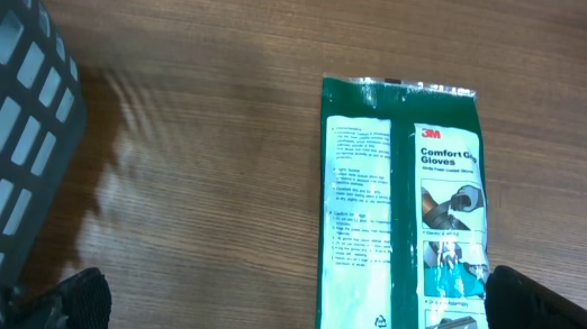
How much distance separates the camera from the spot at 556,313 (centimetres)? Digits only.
7

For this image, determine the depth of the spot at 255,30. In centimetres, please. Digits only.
33

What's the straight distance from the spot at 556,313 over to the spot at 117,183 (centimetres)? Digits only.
27

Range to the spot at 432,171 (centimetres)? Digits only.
28

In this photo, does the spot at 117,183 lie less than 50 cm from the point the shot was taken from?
yes

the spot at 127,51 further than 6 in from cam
yes

